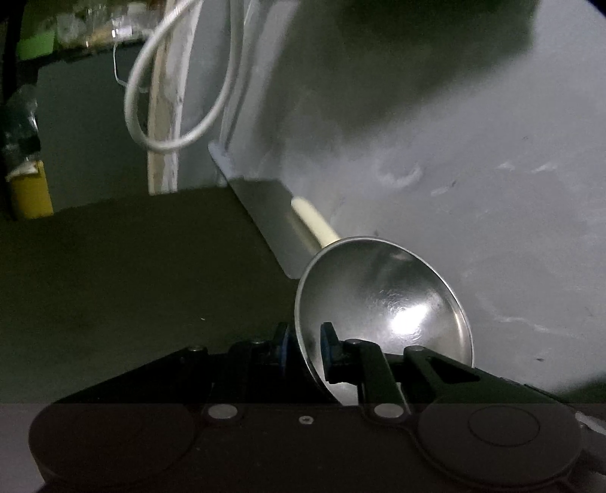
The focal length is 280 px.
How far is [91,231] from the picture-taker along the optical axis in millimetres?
239

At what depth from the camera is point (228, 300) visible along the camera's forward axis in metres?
0.239

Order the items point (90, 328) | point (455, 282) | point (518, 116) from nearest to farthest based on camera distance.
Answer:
point (518, 116)
point (90, 328)
point (455, 282)

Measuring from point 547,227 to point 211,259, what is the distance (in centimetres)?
28.9

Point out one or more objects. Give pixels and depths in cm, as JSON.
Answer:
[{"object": "dark counter", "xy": [114, 288], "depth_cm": 20.6}, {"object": "grey wall", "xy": [455, 171], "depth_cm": 19.8}]

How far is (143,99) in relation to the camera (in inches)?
26.26

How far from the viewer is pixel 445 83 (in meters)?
0.179

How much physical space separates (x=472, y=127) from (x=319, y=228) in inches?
7.70

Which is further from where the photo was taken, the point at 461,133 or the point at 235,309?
the point at 235,309

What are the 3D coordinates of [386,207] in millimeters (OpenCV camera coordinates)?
(77, -50, 264)

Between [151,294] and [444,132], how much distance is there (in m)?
0.280

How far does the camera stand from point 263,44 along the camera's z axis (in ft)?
1.185

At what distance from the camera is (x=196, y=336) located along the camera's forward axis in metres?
0.204

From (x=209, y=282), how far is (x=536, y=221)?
27.2 centimetres

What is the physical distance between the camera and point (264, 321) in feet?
0.770

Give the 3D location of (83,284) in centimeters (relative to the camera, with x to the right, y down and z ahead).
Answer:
(-20.0, 2.3, 19.5)

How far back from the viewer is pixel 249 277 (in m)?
0.264

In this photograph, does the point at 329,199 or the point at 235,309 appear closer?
the point at 235,309
